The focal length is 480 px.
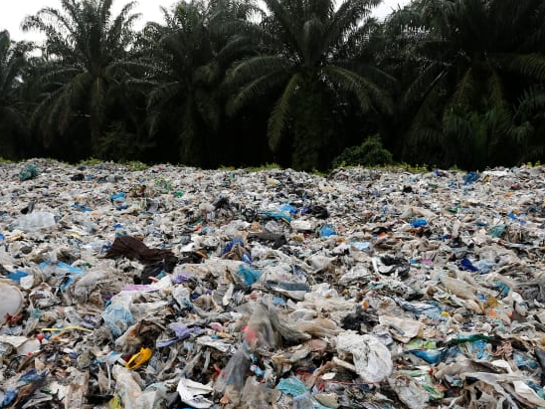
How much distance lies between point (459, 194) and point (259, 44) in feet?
30.1

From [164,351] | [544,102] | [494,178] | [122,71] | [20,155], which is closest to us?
[164,351]

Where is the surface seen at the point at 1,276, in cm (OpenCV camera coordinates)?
(-247, 65, 408)

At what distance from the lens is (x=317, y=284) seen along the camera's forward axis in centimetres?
429

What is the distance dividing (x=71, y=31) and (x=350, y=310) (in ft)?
52.4

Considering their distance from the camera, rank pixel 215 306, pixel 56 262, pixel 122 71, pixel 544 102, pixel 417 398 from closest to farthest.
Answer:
pixel 417 398
pixel 215 306
pixel 56 262
pixel 544 102
pixel 122 71

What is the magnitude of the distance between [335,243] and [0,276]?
346 cm

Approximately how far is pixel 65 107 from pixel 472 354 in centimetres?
1604

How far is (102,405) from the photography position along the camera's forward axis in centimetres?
231

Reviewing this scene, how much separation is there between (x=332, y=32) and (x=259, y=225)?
9.96 metres

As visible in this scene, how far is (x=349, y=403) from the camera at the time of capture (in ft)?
7.66

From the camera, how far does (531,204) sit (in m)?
7.01

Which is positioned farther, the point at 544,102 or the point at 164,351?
the point at 544,102

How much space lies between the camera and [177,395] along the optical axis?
2.42m

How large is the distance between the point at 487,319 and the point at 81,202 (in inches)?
254

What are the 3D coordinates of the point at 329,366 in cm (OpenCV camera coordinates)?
(31, 88, 261)

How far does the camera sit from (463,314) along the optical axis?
11.6 ft

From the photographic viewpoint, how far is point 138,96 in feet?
58.1

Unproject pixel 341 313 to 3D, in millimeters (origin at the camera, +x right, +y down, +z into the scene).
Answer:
(469, 757, 3331)

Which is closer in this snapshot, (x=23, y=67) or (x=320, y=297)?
(x=320, y=297)

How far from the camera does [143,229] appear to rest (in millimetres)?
6047

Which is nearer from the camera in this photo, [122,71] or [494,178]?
[494,178]

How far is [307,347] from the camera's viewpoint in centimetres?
275
